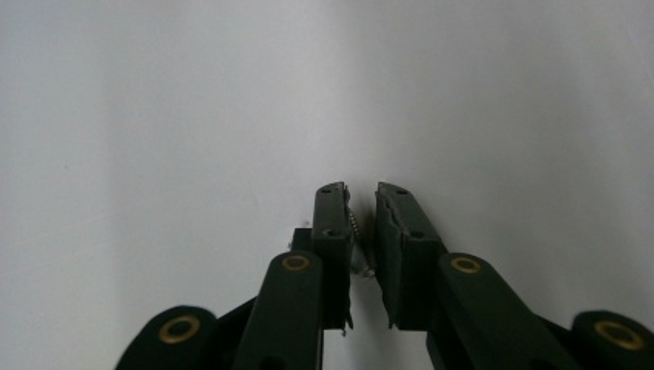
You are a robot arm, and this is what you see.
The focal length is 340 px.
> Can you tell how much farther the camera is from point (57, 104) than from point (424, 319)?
6.0 cm
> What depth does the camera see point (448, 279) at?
6.3 cm
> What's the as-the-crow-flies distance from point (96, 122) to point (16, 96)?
3.9 cm
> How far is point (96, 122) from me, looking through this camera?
13.0 cm
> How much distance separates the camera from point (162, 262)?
11.6 cm
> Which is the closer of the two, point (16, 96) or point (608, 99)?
point (608, 99)
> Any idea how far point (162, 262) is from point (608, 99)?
16.0 cm
